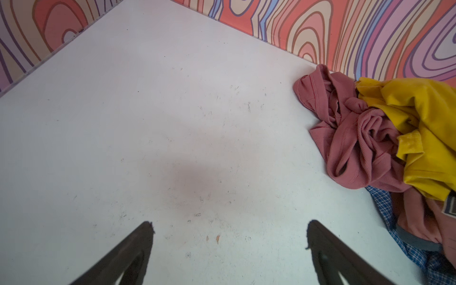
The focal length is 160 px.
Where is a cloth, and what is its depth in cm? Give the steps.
Pixel: (417, 102)
Opposite edges: (406, 78), (406, 183)
Size in the image = 183 − 78 = 105 px
True size ≈ 14.8 cm
Depth = focal length × true size / size in the image = 160 × 14.8 / 105 = 22.6 cm
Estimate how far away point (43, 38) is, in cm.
27.3
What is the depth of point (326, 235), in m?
0.075
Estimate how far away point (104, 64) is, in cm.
25.4
